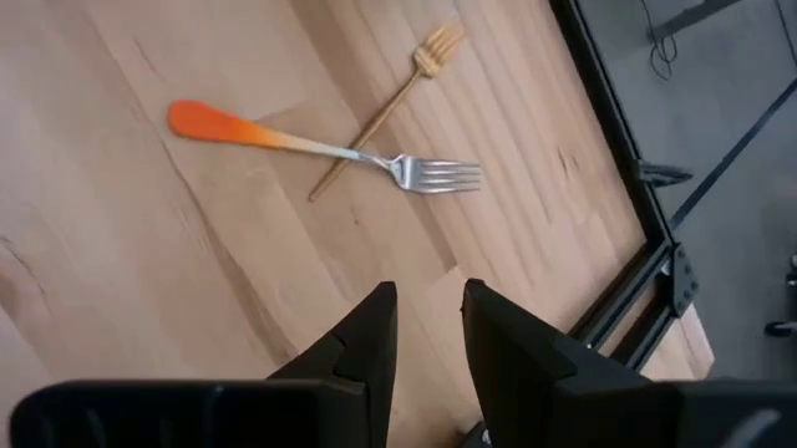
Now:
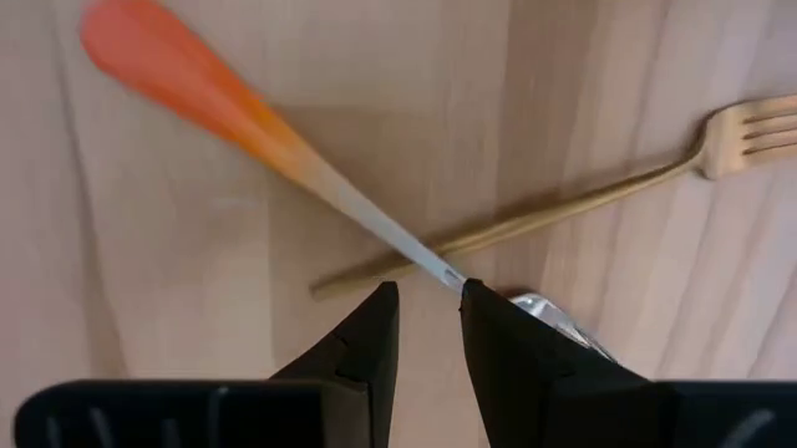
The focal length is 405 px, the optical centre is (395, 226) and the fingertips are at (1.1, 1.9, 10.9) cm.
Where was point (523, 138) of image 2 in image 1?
[351, 91]
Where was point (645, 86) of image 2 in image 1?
[381, 53]
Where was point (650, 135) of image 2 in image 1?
[397, 70]
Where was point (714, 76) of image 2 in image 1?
[402, 38]
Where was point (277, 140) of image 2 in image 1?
[262, 132]
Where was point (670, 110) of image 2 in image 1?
[397, 58]
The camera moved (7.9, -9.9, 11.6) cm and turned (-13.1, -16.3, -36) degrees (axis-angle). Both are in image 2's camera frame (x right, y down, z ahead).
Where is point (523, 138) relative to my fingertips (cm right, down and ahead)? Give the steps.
Same point in image 1: (351, 91)
Lens distortion: small
Corrected for the turn = (351, 91) rotated by (13.1, 16.3, 36) degrees = (596, 13)
Disparity in y = 13 − 138 = -125 px
Pixels from centre = 13 − 226 = -213 px
Depth = (focal length × move down − pixels from centre × move ahead) / disparity = (405 × (-9.9) − (-213) × 11.6) / (-125) = (-4009.5 − (-2470.8)) / (-125) = -1538.7 / (-125) = 12.3 cm
Right of the camera = (x − centre x) × depth / focal length = (523 − 395) × 12.3 / 405 = 3.9 cm
Down from the camera = (y − centre y) × depth / focal length = (138 − 226) × 12.3 / 405 = -2.7 cm
From the fingertips = (right, down, depth) − fingertips = (3.9, -2.7, 12.3) − (1.1, 1.9, 10.9) = (2.8, -4.6, 1.4) cm
Between the fingers? no
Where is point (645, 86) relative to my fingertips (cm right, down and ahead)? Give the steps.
Same point in image 1: (381, 53)
Lens distortion: small
Corrected for the turn = (381, 53) rotated by (13.1, 16.3, 36) degrees = (660, -12)
Disparity in y = -12 − 86 = -98 px
Pixels from centre = -12 − 226 = -238 px
Depth = (focal length × move down − pixels from centre × move ahead) / disparity = (405 × (-9.9) − (-238) × 11.6) / (-98) = (-4009.5 − (-2760.8)) / (-98) = -1248.7 / (-98) = 12.7 cm
Right of the camera = (x − centre x) × depth / focal length = (645 − 395) × 12.7 / 405 = 7.8 cm
Down from the camera = (y − centre y) × depth / focal length = (86 − 226) × 12.7 / 405 = -4.4 cm
From the fingertips = (right, down, depth) − fingertips = (7.8, -4.4, 12.7) − (1.1, 1.9, 10.9) = (6.7, -6.3, 1.8) cm
Between the fingers? no
